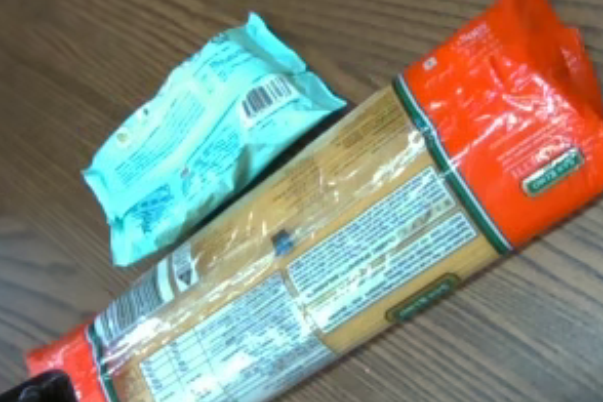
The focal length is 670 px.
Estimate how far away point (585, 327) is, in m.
0.25
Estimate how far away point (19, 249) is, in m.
0.40
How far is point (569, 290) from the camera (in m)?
0.26
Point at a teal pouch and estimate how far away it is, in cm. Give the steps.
Position in the image: (243, 99)
Edge pixels: (106, 213), (298, 56)
Apparent size = sqrt((298 - 106)^2 + (213 - 56)^2) = 248 px
Real size: about 12.5 cm
Depth = focal length * real size / apparent size = 670 * 12.5 / 248 = 33.8 cm
